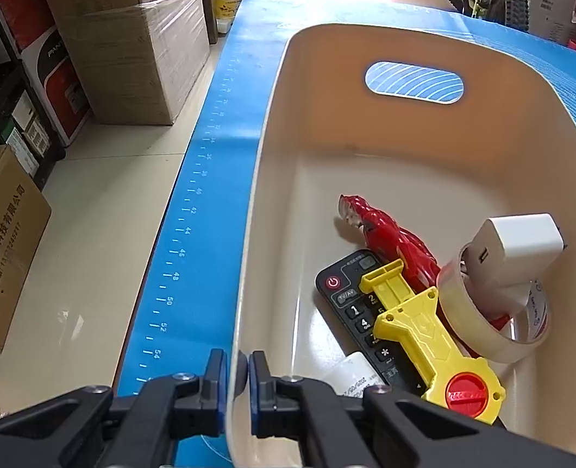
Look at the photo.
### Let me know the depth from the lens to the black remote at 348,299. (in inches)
9.7 in or so.

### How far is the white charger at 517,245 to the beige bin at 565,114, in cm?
Estimated: 11.1 cm.

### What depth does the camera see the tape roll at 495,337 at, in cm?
The depth is 19.5 cm.

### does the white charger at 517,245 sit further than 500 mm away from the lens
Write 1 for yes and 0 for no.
0

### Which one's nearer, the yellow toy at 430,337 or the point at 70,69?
It looks like the yellow toy at 430,337 is nearer.

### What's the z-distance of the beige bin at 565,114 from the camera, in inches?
It's about 8.6 in away.

